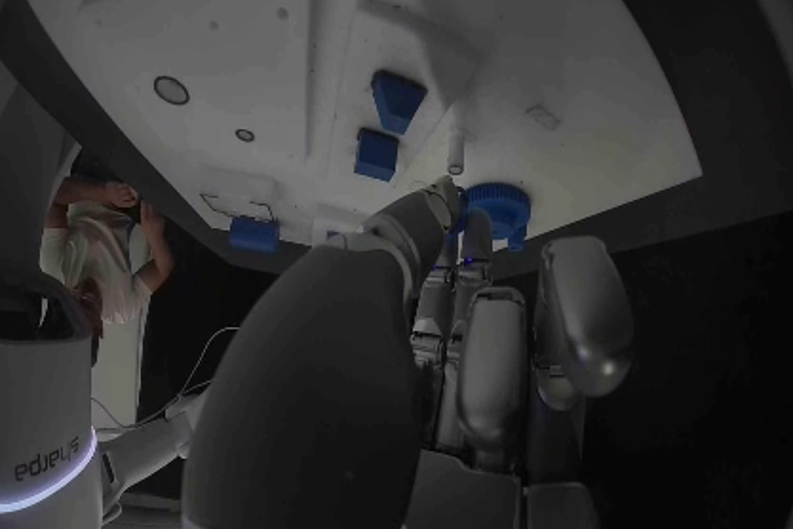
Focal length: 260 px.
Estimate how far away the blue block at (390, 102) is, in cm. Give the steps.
Real size ≈ 2.0 cm
Edges: (381, 123), (403, 78)
Apparent size = √((403 - 381)² + (123 - 78)²) = 50 px
Distance = focal length · real size / apparent size = 260 · 2.0 / 50 = 10.4 cm
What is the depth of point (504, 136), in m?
0.13
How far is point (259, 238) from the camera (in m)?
0.30
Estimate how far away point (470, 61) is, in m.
0.09
